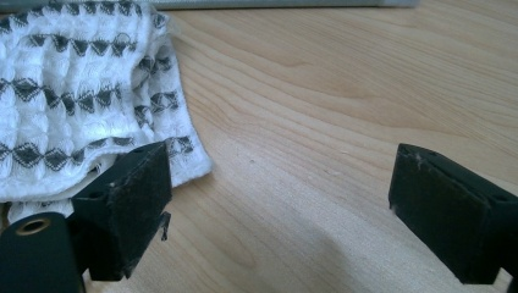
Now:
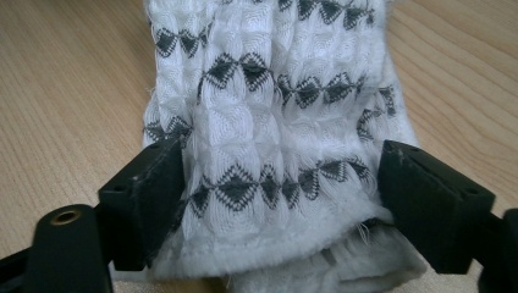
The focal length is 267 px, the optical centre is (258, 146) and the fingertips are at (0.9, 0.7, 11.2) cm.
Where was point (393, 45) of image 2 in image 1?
[186, 64]
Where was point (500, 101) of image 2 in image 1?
[254, 88]
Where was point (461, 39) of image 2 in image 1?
[235, 53]
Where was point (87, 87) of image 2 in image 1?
out of view
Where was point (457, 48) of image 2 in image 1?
[231, 59]
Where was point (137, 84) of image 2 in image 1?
out of view
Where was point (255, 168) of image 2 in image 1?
[11, 142]
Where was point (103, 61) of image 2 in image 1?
out of view
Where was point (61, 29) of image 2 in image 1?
out of view
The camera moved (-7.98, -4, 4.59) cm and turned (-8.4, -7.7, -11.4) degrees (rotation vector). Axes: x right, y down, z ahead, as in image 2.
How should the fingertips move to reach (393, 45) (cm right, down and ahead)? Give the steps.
Match in image 1: (186, 64)
Lens distortion: small
Without the rotation = (186, 64) rotated by (8.4, 7.7, 11.4) degrees = (242, 12)
Disparity in x = 242 - 393 = -151 px
Pixels from centre = 242 - 258 = -16 px
Depth = (focal length * move right - pixels from centre * move ahead) / disparity = (267 * (-7.98) - (-16) * 4.59) / (-151) = (-2130.66 - (-73.44)) / (-151) = -2057.22 / (-151) = 13.6 cm
Right of the camera = (x - centre x) * depth / focal length = (393 - 258) * 13.6 / 267 = 6.9 cm
Down from the camera = (y - centre y) * depth / focal length = (45 - 146) * 13.6 / 267 = -5.1 cm
From the fingertips = (right, down, depth) - fingertips = (6.9, -5.1, 13.6) - (0.9, 0.7, 11.2) = (6.0, -5.8, 2.4) cm
Between the fingers? no
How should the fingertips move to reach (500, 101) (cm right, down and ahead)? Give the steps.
Match in image 1: (254, 88)
Lens distortion: small
Without the rotation = (254, 88) rotated by (8.4, 7.7, 11.4) degrees = (307, 49)
Disparity in x = 307 - 500 = -193 px
Pixels from centre = 307 - 258 = 49 px
Depth = (focal length * move right - pixels from centre * move ahead) / disparity = (267 * (-7.98) - 49 * 4.59) / (-193) = (-2130.66 - 224.91) / (-193) = -2355.57 / (-193) = 12.2 cm
Right of the camera = (x - centre x) * depth / focal length = (500 - 258) * 12.2 / 267 = 11.1 cm
Down from the camera = (y - centre y) * depth / focal length = (101 - 146) * 12.2 / 267 = -2.1 cm
From the fingertips = (right, down, depth) - fingertips = (11.1, -2.1, 12.2) - (0.9, 0.7, 11.2) = (10.2, -2.8, 1.0) cm
Between the fingers? no
